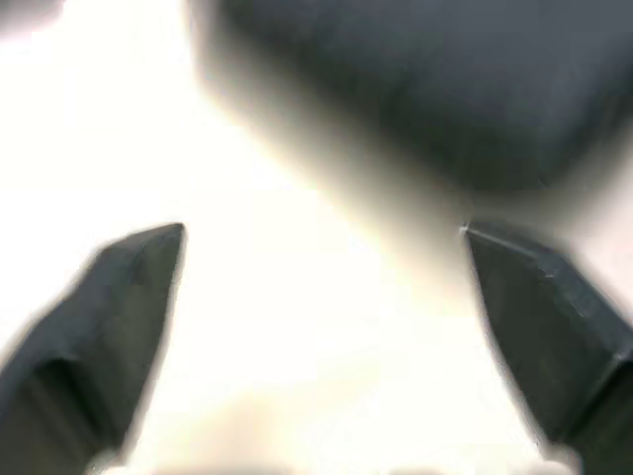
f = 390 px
- how far away is the spot at pixel (489, 275) from the camera in this shot
- 85mm.
- What distance separates the spot at pixel (489, 275) from the spot at pixel (507, 357)?
- 18mm.
- Give the depth of the spot at pixel (540, 257) relative to the camera.
- 71mm.
- What's the z-distance of the spot at pixel (507, 357) from the camera?
- 77mm.
